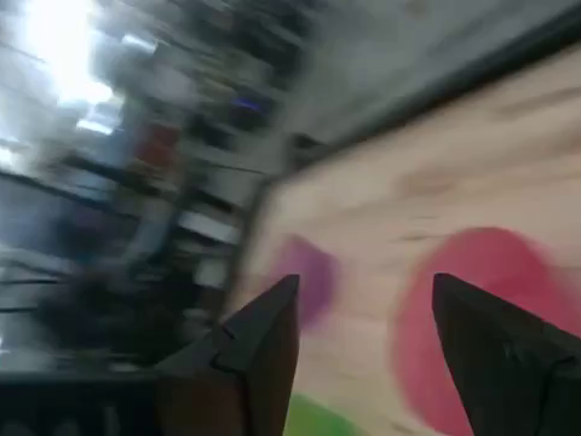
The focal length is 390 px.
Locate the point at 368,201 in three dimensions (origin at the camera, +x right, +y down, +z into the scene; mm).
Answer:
(88, -18, 435)

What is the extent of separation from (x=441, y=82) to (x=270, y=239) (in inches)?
14.39

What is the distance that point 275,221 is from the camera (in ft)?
2.180

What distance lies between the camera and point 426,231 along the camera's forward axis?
0.333 metres

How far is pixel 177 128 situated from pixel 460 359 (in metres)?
2.911

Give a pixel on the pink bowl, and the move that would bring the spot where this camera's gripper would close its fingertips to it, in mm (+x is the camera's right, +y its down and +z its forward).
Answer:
[496, 263], offset (122, 12, 151)

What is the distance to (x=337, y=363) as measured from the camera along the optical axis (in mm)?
370

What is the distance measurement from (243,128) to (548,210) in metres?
2.835

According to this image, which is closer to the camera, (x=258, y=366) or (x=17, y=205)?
(x=258, y=366)

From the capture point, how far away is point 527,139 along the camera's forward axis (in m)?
0.277

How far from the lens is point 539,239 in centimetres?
23.8

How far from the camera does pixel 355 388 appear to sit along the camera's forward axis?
1.100ft

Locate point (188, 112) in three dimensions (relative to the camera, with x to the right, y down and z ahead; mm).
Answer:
(-713, -748, 2851)

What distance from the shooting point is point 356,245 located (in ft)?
1.383

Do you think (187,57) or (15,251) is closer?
(15,251)

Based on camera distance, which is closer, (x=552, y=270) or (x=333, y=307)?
(x=552, y=270)

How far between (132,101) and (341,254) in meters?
2.688

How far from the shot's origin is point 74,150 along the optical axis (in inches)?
101.35
